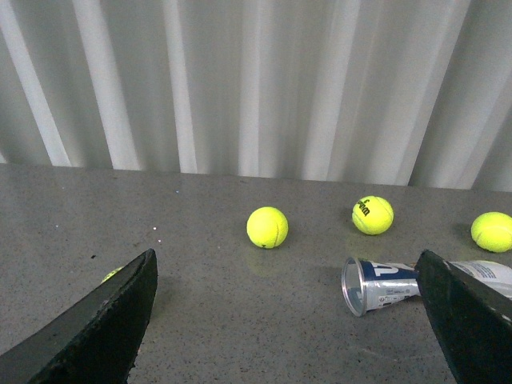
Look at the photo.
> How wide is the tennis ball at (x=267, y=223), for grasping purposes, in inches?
2.6 inches
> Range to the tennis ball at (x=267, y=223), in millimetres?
499 millimetres
